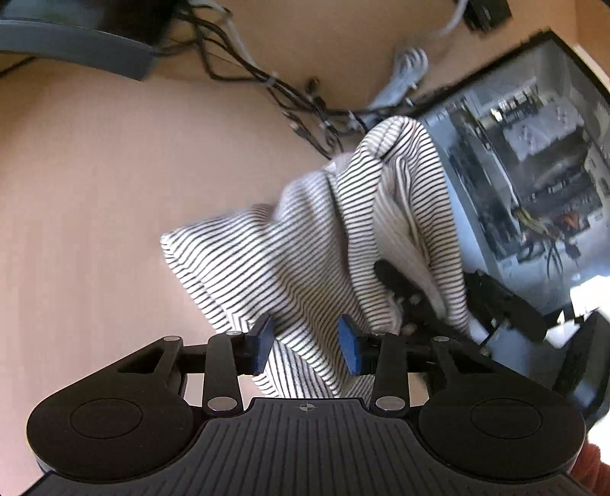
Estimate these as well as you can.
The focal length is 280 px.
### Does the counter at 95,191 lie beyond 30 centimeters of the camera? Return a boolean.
False

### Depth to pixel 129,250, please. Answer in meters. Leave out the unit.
0.146

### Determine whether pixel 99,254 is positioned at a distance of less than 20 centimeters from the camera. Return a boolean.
True

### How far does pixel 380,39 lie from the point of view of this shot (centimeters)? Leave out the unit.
30.4

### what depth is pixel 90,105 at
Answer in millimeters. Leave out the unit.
148

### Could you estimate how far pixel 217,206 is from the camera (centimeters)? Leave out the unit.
20.6

